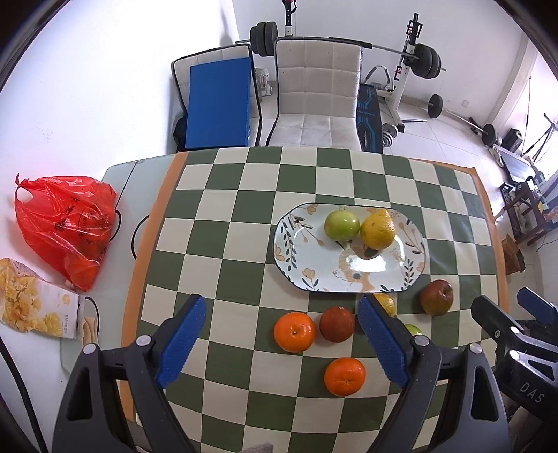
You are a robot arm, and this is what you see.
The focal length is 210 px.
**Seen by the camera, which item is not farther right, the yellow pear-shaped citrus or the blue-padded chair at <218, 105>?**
The blue-padded chair

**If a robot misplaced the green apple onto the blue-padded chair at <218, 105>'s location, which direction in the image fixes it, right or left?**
Right

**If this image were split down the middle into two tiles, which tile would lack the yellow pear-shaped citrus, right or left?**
Left

